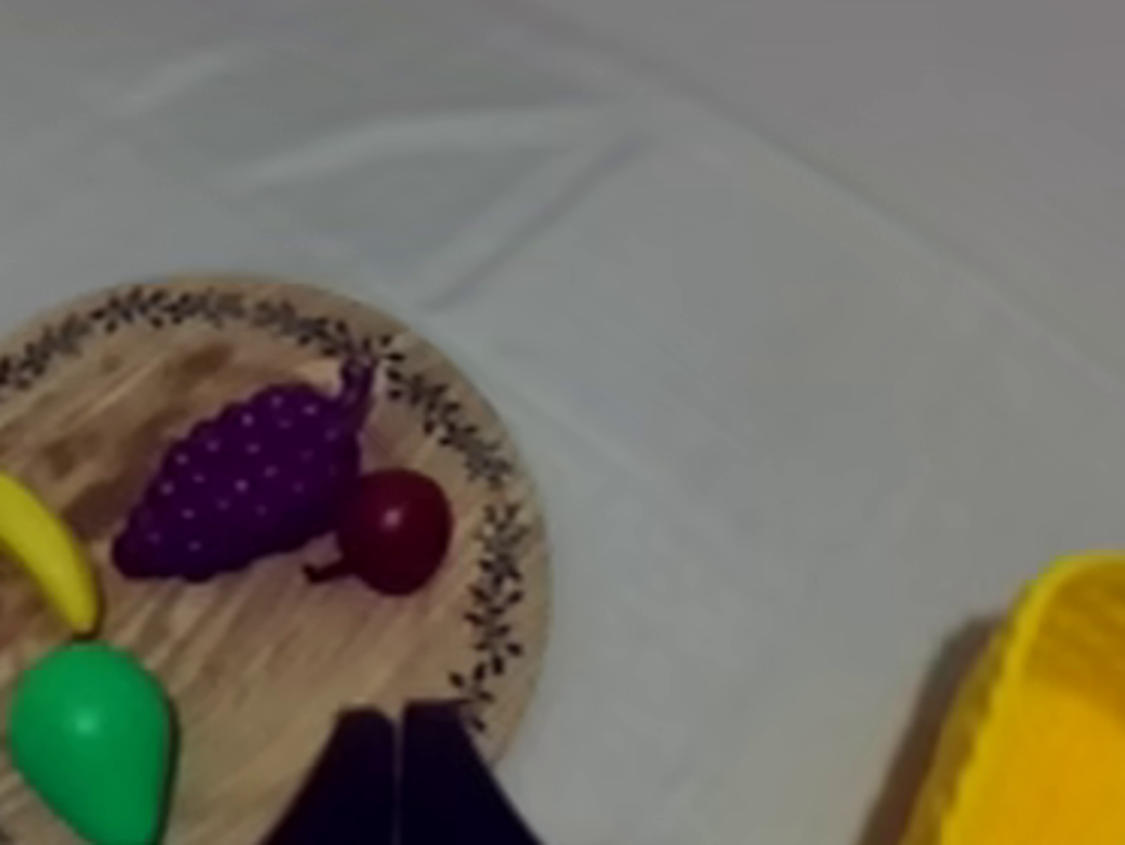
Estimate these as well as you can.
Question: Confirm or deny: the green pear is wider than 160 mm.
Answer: Nope.

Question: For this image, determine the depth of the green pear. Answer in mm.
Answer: I'd say 396 mm.

